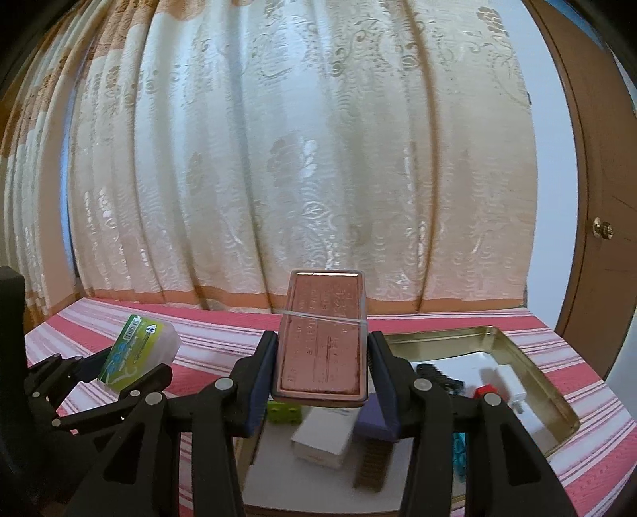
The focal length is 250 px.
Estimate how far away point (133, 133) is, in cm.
31.7
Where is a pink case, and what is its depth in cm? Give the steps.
Position in the image: (325, 338)
Opposite edges: (278, 336), (367, 340)
Span in the image = sqrt((367 - 278)**2 + (340 - 336)**2) = 89 px
Real span ~ 4.2 cm
Distance from the camera = focal length * real span / span in the image = 250 * 4.2 / 89 = 11.8 cm
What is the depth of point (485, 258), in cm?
36.5
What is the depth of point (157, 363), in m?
0.147
